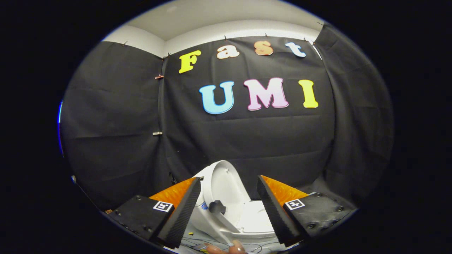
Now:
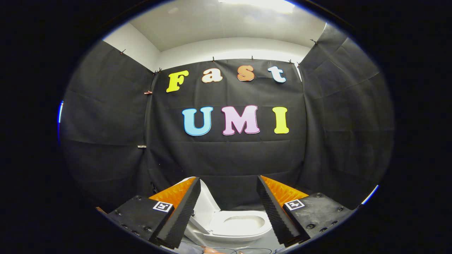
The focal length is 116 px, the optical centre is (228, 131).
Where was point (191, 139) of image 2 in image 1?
[213, 118]
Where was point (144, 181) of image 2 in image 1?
[162, 173]
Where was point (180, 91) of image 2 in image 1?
[195, 70]
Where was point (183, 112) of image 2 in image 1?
[201, 90]
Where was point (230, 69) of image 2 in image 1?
[246, 45]
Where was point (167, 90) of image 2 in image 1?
[180, 71]
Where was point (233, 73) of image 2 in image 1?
[250, 49]
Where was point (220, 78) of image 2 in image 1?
[237, 53]
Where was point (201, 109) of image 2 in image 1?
[220, 85]
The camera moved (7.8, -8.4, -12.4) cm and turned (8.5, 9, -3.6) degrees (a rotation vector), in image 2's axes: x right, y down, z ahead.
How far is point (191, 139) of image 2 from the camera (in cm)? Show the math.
Same point in image 1: (213, 118)
Lens distortion: small
Corrected for the turn = (213, 118) rotated by (-8.5, -9, 3.6) degrees = (194, 134)
Parallax in y = 134 - 139 = -5 px, too small to triangulate
Depth ≈ 105.4 cm
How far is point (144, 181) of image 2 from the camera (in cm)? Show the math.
Same point in image 1: (162, 173)
Lens distortion: too large to triangulate
Depth ≈ 91.4 cm
